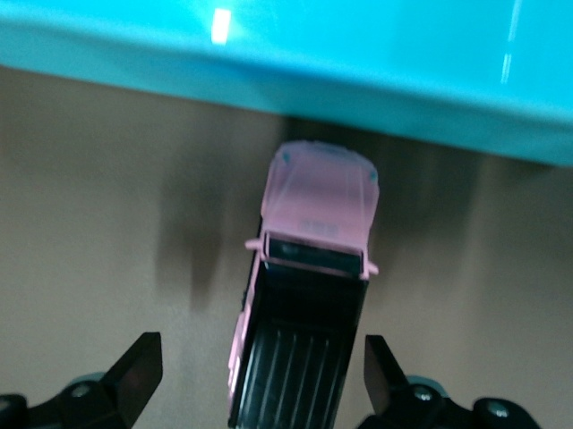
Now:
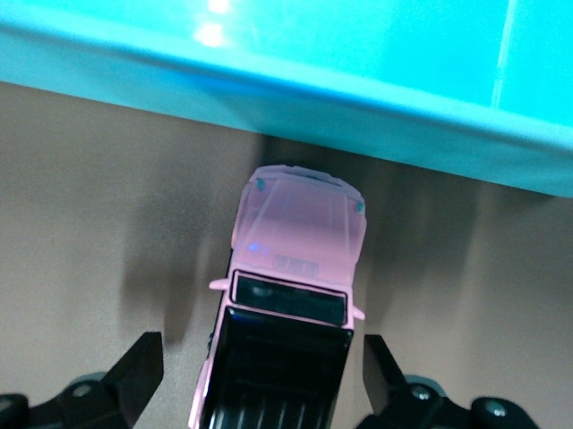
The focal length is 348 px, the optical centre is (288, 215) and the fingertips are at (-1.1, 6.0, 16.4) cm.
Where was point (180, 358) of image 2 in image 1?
[217, 314]
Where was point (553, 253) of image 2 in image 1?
[552, 218]
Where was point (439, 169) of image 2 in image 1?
[445, 143]
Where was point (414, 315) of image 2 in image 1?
[418, 281]
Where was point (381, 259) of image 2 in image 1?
[388, 226]
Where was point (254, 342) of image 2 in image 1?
[284, 290]
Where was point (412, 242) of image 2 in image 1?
[417, 210]
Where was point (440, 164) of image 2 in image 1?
[446, 138]
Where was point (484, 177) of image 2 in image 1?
[486, 150]
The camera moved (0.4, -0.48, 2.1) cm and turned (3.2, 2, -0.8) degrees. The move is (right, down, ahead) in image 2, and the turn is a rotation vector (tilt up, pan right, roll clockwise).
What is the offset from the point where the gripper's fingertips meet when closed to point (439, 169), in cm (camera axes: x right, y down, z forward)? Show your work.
Same point in image 1: (445, 143)
Lens distortion: small
Corrected for the turn = (445, 143) rotated by (-3.2, -2, 0.8) degrees = (430, 166)
Disparity in x = 430 - 439 = -9 px, too small to triangulate
Estimated depth: about 16.5 cm
Right of the camera = (x - centre x) * depth / focal length = (439 - 288) * 16.5 / 348 = 7.2 cm
Down from the camera = (y - centre y) * depth / focal length = (169 - 215) * 16.5 / 348 = -2.2 cm
Offset = (right, down, depth) - fingertips = (7.2, -2.2, 16.5) - (-1.1, 6.0, 16.4) = (8.3, -8.2, 0.1) cm
Would closing now pinch that exact spot? no
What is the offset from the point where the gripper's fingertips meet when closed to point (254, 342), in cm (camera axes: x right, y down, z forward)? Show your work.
Same point in image 1: (284, 290)
Lens distortion: small
Corrected for the turn = (284, 290) rotated by (-3.2, -2, 0.8) degrees = (270, 311)
Disparity in y = 311 - 342 = -31 px
Pixels from centre = 311 - 215 = 96 px
Depth = (focal length * move down - pixels from centre * move ahead) / disparity = (348 * (-0.48) - 96 * 2.1) / (-31) = (-167.04 - 201.6) / (-31) = -368.64 / (-31) = 11.9 cm
Right of the camera = (x - centre x) * depth / focal length = (254 - 288) * 11.9 / 348 = -1.2 cm
Down from the camera = (y - centre y) * depth / focal length = (342 - 215) * 11.9 / 348 = 4.3 cm
Offset = (right, down, depth) - fingertips = (-1.2, 4.3, 11.9) - (-1.1, 6.0, 16.4) = (-0.1, -1.7, -4.5) cm
Would closing now pinch that exact spot? no
